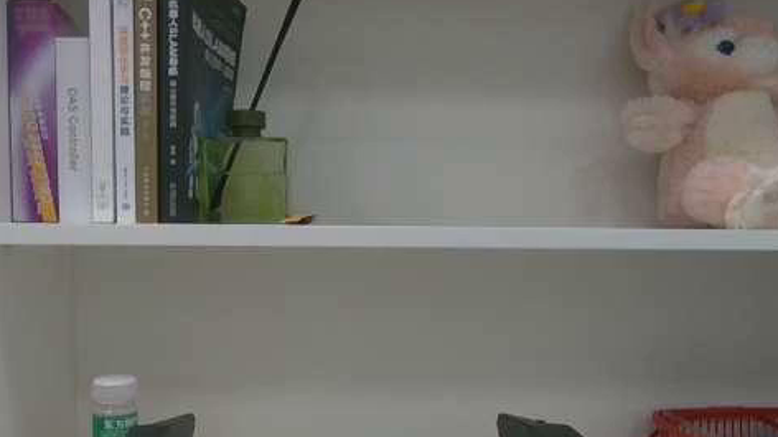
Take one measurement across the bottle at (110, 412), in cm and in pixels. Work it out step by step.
True size ≈ 3.8 cm
Opposite edges: (93, 412), (135, 412)
Size in the image = 135 − 93 = 42 px
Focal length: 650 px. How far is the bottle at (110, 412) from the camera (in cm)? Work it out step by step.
Depth = focal length × true size ÷ size in the image = 650 × 3.8 ÷ 42 = 58.8 cm
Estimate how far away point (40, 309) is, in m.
0.672
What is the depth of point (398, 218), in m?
0.798
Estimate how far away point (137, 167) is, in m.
0.592
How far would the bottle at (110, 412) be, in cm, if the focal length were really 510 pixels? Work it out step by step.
Depth = focal length × true size ÷ size in the image = 510 × 3.8 ÷ 42 = 46.1 cm
